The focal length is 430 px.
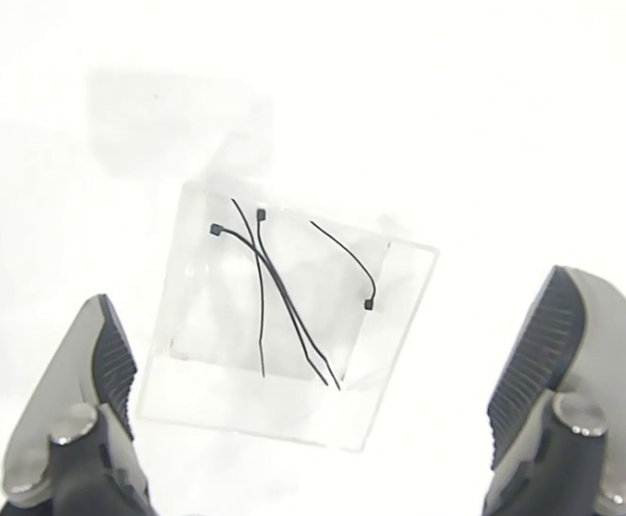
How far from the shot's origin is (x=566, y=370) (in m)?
0.081

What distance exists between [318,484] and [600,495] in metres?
0.187

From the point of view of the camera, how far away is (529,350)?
0.095m

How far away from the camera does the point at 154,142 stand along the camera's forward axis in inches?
6.76

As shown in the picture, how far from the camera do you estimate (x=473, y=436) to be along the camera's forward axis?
23.5 centimetres

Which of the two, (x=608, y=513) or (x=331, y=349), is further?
(x=331, y=349)

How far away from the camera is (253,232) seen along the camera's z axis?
0.614 feet

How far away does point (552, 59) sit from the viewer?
18.0 cm

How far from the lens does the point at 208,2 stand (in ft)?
0.524

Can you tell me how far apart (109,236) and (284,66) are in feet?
0.331

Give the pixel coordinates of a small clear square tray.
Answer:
[252,420]

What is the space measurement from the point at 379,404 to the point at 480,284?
81mm

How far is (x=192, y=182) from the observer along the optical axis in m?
0.178

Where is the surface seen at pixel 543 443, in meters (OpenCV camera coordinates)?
(0.041, 0.033, 0.073)

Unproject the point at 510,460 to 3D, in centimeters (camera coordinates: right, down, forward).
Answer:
(3.7, 3.8, 7.7)

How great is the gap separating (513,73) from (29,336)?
240mm

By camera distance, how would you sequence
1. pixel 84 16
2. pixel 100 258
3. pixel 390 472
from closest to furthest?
pixel 84 16 < pixel 100 258 < pixel 390 472

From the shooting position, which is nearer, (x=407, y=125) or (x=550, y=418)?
(x=550, y=418)
